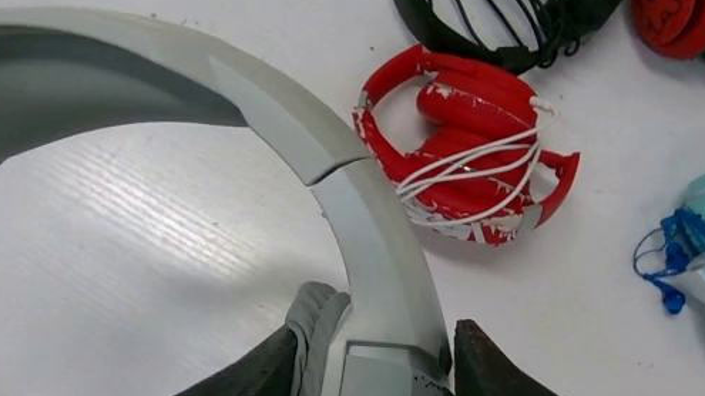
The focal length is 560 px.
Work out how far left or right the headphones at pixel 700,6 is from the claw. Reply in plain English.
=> For the fingers to line up with the headphones at pixel 700,6, the hand should shift 22.2 cm to the right.
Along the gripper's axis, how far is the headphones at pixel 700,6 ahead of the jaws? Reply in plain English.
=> Along the tool axis, the headphones at pixel 700,6 sit beyond the tool tip by 32.7 cm.
